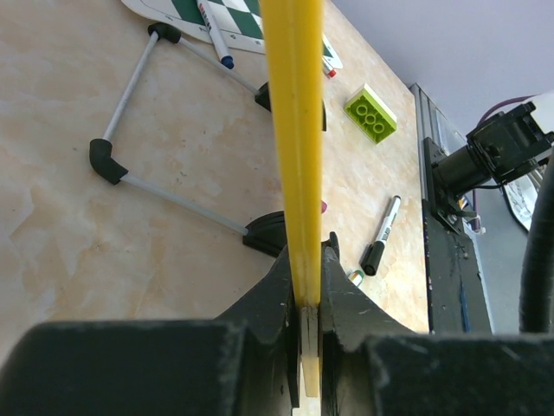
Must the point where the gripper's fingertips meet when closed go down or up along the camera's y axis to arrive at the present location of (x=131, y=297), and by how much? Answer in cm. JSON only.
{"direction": "down", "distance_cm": 2.4}

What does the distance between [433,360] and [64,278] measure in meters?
0.176

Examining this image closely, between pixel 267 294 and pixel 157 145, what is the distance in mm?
170

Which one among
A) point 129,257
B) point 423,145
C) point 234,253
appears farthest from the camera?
point 423,145

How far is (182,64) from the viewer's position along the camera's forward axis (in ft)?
0.972

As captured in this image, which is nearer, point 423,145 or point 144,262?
point 144,262

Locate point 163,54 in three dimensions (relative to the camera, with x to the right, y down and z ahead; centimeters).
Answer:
(-8.5, -11.5, 28.7)

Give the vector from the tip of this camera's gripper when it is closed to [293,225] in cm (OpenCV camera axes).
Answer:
(-0.9, -1.6, -7.3)

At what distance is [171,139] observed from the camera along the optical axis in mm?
252

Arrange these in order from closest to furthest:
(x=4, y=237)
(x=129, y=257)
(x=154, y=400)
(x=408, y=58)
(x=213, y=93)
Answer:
(x=154, y=400)
(x=4, y=237)
(x=129, y=257)
(x=213, y=93)
(x=408, y=58)

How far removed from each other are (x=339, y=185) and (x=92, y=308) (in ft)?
0.829

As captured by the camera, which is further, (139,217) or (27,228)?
(139,217)

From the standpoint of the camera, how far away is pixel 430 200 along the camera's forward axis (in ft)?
1.629

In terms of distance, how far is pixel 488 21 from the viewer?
0.667 meters

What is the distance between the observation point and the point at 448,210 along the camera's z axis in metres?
0.510

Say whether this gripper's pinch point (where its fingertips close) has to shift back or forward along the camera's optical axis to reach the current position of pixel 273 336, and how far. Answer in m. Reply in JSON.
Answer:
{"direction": "back", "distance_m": 0.077}

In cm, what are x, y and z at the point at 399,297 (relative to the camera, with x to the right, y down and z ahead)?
(11.5, 8.4, 34.1)

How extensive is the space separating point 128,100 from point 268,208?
117 mm

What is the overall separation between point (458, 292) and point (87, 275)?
391 mm

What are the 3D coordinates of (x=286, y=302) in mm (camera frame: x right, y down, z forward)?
(3, 24, 95)

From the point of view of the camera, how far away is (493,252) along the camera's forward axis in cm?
57.8

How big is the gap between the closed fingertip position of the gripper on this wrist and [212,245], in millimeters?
97

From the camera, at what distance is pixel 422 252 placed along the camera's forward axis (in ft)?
1.368

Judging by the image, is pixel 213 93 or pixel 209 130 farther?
pixel 213 93

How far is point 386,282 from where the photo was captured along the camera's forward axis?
0.341 metres

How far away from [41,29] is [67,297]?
0.527 feet

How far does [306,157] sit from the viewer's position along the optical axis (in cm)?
6.2
